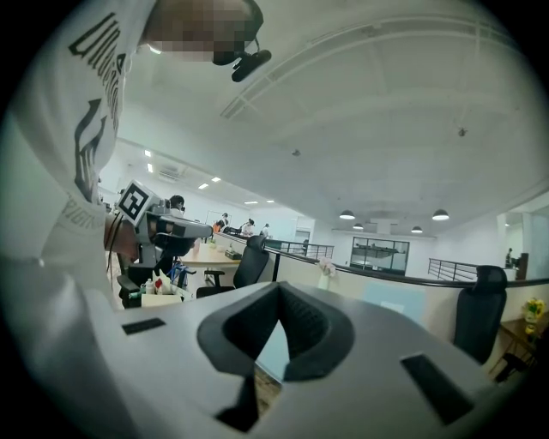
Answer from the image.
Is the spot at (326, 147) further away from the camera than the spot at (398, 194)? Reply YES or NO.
NO

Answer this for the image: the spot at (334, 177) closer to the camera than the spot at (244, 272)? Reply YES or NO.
NO

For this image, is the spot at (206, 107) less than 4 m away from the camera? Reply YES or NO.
YES

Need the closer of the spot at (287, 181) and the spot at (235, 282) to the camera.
spot at (235, 282)

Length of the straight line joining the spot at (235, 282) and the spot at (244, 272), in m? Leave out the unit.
0.2

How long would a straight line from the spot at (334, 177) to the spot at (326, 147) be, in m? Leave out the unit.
1.4

